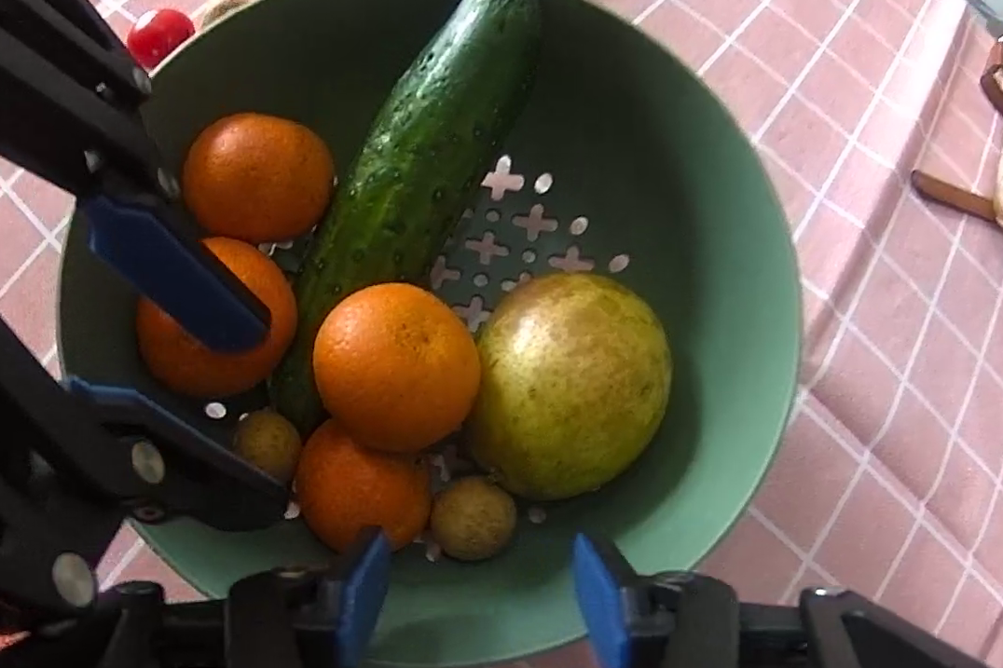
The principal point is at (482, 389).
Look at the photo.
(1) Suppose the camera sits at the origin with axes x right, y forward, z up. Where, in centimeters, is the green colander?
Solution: (4.8, 22.4, 6.9)
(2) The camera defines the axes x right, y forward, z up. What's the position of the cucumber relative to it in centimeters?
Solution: (-0.9, 18.3, 7.2)
